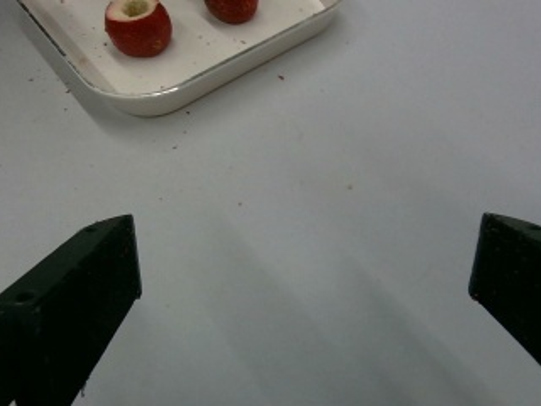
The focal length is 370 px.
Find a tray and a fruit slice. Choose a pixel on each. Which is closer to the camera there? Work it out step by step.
Tray: pixel (217, 49), depth ≈ 19.1 cm
Fruit slice: pixel (137, 21), depth ≈ 16.9 cm
Comparison: 16.9 < 19.1
Closer to the camera: fruit slice
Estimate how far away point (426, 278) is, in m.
0.135
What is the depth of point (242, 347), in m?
0.120
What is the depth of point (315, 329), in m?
0.124
